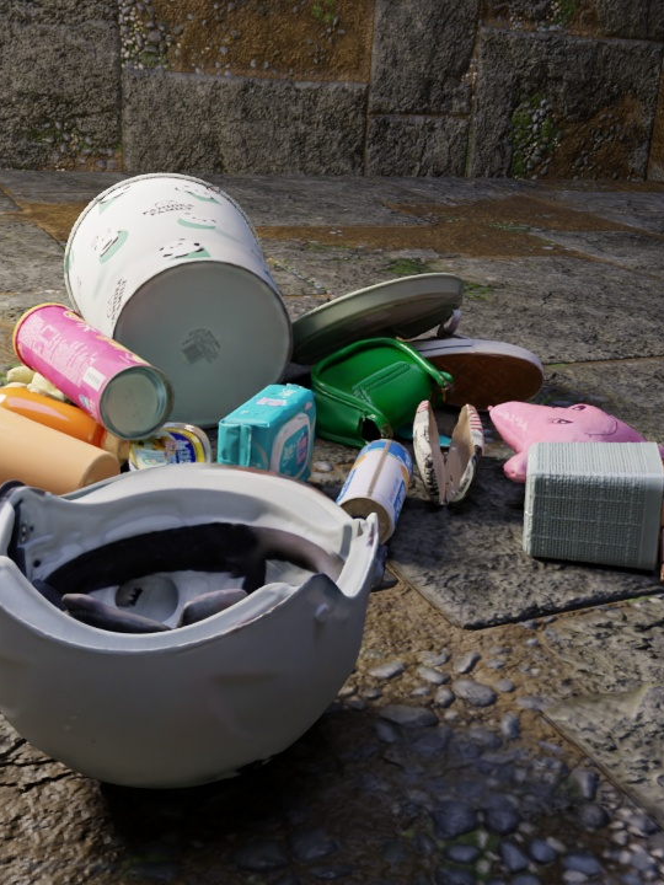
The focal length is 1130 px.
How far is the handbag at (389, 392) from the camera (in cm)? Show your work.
Edges: (312, 385), (452, 385)
Physical span across the view ≈ 14.5 cm
Apparent span = 452 - 312 = 140 px
Distance from the camera = focal length * physical span / apparent span = 1130 * 14.5 / 140 = 117.0 cm
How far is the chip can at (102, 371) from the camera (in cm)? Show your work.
Edges: (24, 313), (164, 424)
Physical span across the view ≈ 16.4 cm
Apparent span = sqrt((164 - 24)^2 + (424 - 313)^2) = 179 px
Distance from the camera = focal length * physical span / apparent span = 1130 * 16.4 / 179 = 103.5 cm
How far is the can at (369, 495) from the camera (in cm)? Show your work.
Edges: (392, 440), (359, 517)
Physical span across the view ≈ 7.3 cm
Apparent span = sqrt((392 - 359)^2 + (517 - 440)^2) = 84 px
Distance from the camera = focal length * physical span / apparent span = 1130 * 7.3 / 84 = 98.2 cm
